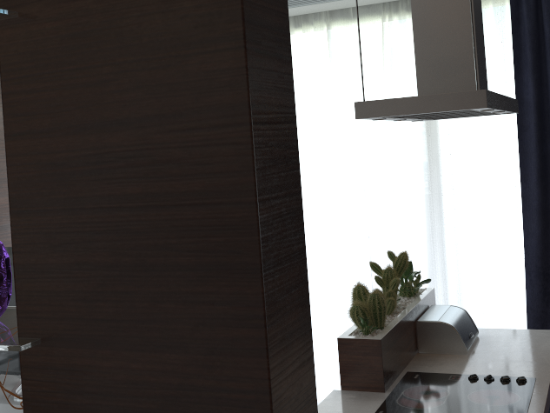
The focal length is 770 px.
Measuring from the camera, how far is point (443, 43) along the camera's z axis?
3069 millimetres

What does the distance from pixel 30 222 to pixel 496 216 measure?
4035 mm

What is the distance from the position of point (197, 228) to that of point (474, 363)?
9.35 feet

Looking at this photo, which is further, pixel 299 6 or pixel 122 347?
pixel 299 6

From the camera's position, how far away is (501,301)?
4.55 m

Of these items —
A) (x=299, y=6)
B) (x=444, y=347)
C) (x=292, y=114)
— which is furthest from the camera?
(x=299, y=6)

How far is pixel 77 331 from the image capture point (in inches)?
29.6

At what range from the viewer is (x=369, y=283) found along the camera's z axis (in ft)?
15.8

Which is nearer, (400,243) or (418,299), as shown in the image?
(418,299)

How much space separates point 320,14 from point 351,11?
0.20 metres

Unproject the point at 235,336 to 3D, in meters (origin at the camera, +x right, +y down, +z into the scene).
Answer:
(-0.04, 0.11, 0.68)

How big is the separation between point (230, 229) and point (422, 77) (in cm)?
258

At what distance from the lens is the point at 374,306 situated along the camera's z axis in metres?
3.11

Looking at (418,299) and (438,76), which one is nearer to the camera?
(438,76)

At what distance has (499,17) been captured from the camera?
434 centimetres

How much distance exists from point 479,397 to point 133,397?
2363 mm

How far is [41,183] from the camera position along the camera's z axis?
29.6 inches

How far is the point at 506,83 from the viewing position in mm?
4349

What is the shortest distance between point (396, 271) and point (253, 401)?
2.86 m

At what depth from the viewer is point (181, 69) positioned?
68 centimetres

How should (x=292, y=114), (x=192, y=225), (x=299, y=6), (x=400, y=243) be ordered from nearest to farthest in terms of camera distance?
1. (x=192, y=225)
2. (x=292, y=114)
3. (x=299, y=6)
4. (x=400, y=243)

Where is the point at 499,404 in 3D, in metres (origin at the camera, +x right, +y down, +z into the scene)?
(0.79, 0.69, 2.78)

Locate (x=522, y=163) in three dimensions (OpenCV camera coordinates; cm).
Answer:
(140, -24, 435)
